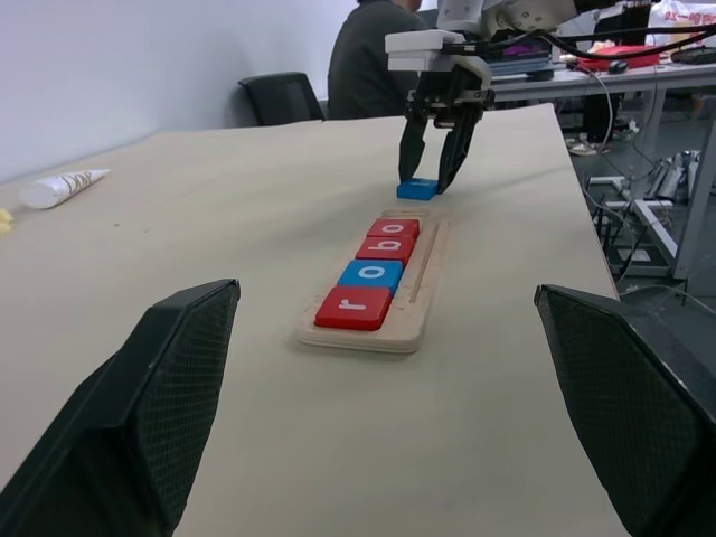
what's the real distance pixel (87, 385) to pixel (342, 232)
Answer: Around 27.3cm, point to point.
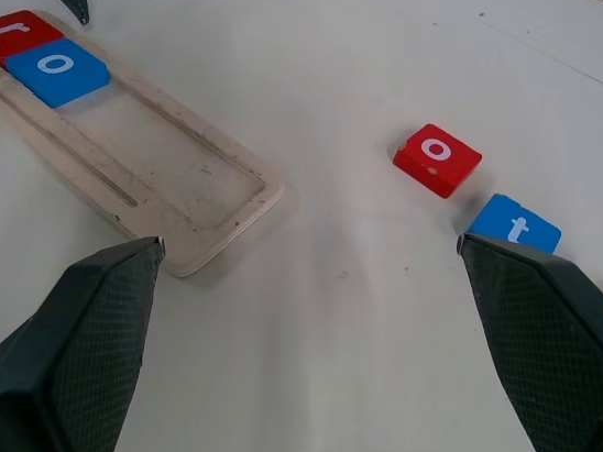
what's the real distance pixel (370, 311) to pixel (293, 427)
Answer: Around 4.9cm, point to point.
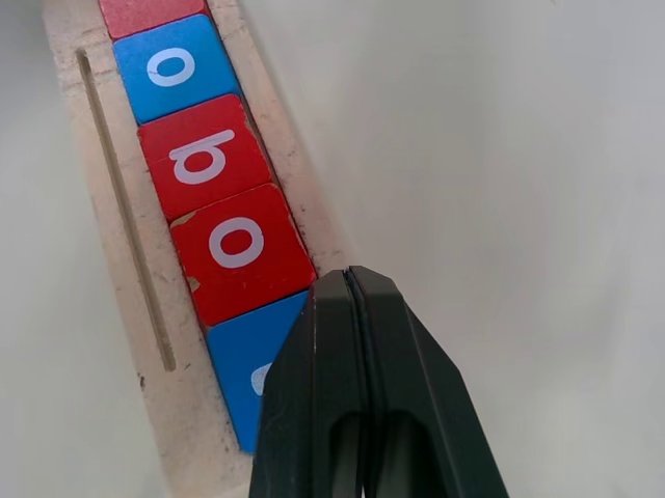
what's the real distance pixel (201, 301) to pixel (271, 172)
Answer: Around 4.2cm, point to point.
